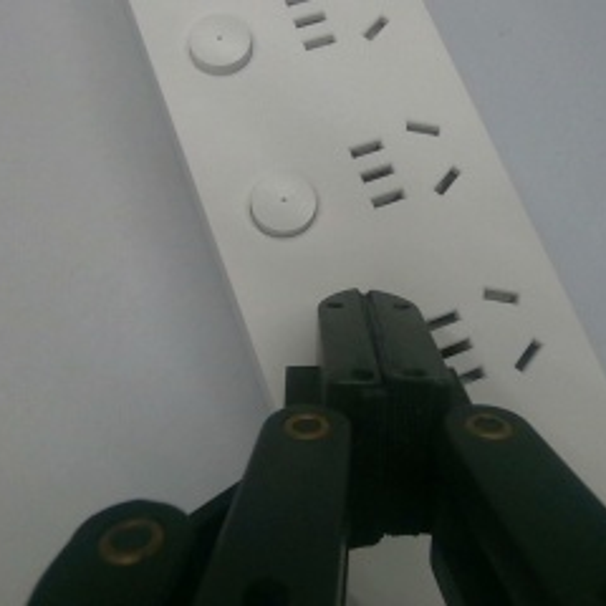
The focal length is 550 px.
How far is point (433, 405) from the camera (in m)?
0.075
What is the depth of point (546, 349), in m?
0.112
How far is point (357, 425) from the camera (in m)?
0.075
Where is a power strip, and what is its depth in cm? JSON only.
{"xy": [359, 198], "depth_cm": 11.7}
